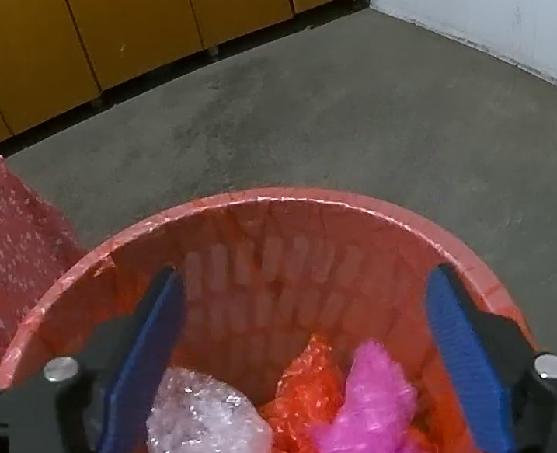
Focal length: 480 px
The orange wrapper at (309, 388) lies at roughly 1.1 ft from the camera.
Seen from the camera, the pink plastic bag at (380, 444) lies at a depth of 0.8 ft.
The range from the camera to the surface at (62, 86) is 4.9 ft.
